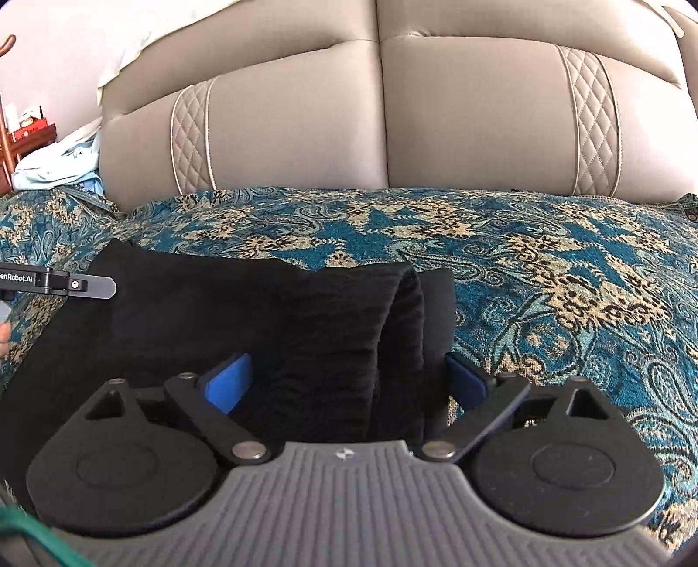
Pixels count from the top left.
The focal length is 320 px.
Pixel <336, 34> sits 43.0 cm from the camera.
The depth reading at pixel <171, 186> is 53.0 cm.
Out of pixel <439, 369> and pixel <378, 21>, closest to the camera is pixel <439, 369>.
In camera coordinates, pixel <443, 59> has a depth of 39.1 cm.
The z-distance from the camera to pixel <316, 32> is 43.1 cm.
